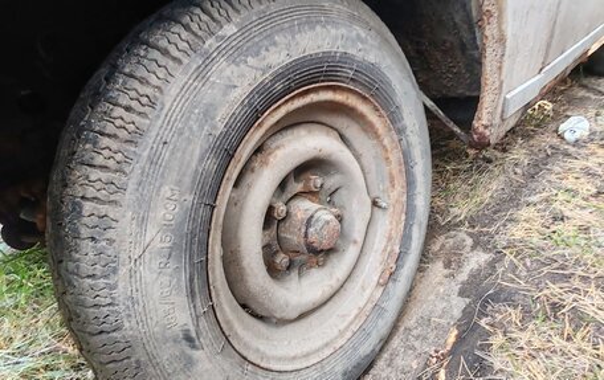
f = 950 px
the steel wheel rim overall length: 0.4 meters
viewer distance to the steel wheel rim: 1.4 meters
